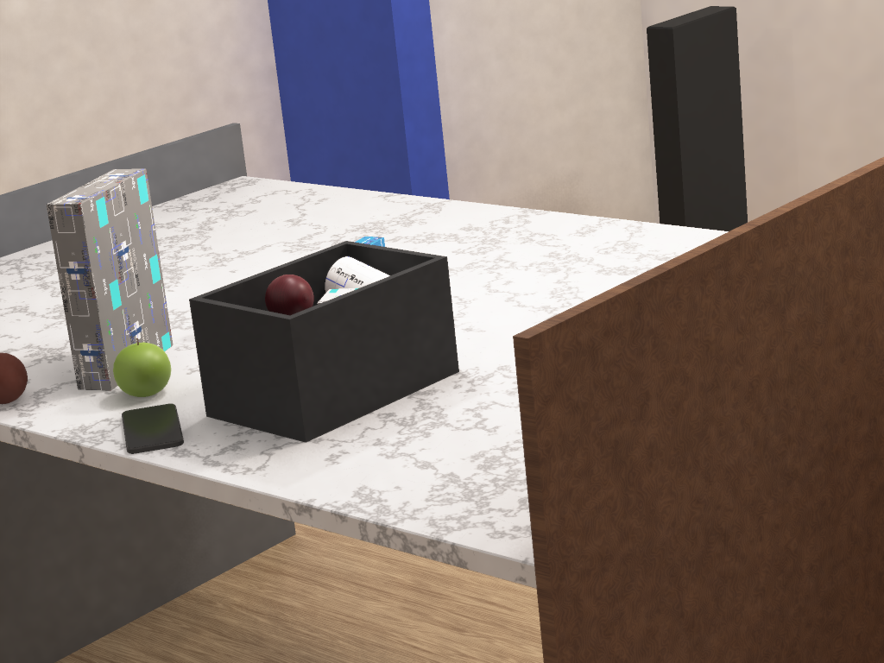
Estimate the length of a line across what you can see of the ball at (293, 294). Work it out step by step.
Physical size ≈ 6.4 cm
Endpoints: (265, 294), (312, 294)
Apparent size = 312 − 265 = 47 px
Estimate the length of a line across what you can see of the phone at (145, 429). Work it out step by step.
Physical size ≈ 7.5 cm
Endpoints: (124, 433), (180, 423)
Apparent size = √((180 − 124)² + (433 − 423)²) = 57 px
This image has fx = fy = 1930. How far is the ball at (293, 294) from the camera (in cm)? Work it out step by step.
Distance from the camera = focal length × physical size / apparent size = 1930 × 6.4 / 47 = 262.8 cm
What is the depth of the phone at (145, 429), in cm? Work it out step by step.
Distance from the camera = focal length × physical size / apparent size = 1930 × 7.5 / 57 = 253.9 cm
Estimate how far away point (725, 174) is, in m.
4.934
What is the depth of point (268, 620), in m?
3.903
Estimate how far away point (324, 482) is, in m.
2.390
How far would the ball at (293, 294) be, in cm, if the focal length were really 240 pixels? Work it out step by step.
Distance from the camera = focal length × physical size / apparent size = 240 × 6.4 / 47 = 32.7 cm
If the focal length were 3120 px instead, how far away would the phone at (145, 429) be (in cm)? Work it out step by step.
Distance from the camera = focal length × physical size / apparent size = 3120 × 7.5 / 57 = 410.5 cm
